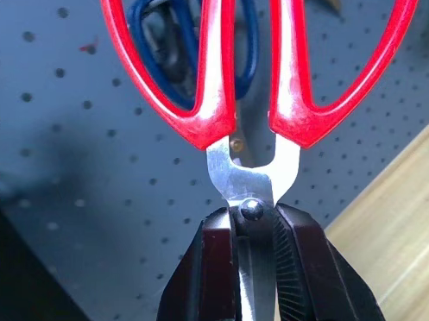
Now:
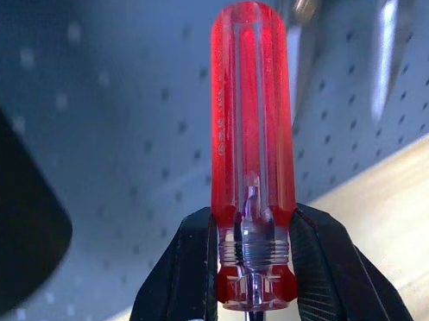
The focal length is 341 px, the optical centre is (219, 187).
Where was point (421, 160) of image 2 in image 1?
[365, 213]
